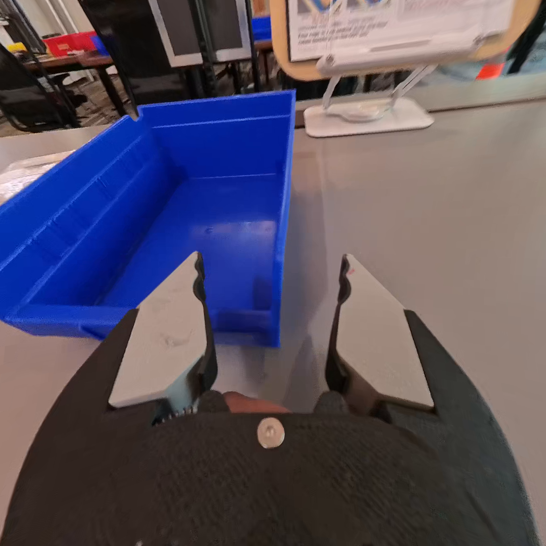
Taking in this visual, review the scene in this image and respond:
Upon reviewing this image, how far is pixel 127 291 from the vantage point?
24.0 centimetres

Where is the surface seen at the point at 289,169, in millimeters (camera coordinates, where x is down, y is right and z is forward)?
(-81, 13, 180)

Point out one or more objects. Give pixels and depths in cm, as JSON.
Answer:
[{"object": "blue bin", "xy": [148, 183], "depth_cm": 31.1}, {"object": "grey desk", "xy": [413, 221], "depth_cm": 26.1}, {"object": "instruction sheet", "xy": [384, 26], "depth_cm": 30.4}, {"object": "stand", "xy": [366, 118], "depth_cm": 44.1}]

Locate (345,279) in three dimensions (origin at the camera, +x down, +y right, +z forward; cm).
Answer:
(0.3, 3.3, 10.6)

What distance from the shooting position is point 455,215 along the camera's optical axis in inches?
10.21

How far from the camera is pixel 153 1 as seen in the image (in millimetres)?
569

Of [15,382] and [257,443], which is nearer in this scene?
[257,443]

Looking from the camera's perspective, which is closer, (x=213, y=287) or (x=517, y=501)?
(x=517, y=501)

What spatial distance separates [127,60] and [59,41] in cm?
91.7

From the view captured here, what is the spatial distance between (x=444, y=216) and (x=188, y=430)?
12.47 inches

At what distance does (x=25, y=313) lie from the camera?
16.5 centimetres

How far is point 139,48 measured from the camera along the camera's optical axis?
1.50 meters

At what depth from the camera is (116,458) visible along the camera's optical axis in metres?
0.05

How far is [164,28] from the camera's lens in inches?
23.77

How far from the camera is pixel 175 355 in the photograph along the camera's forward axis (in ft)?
0.23

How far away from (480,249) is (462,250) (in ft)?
0.05

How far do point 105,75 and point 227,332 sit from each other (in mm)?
2923
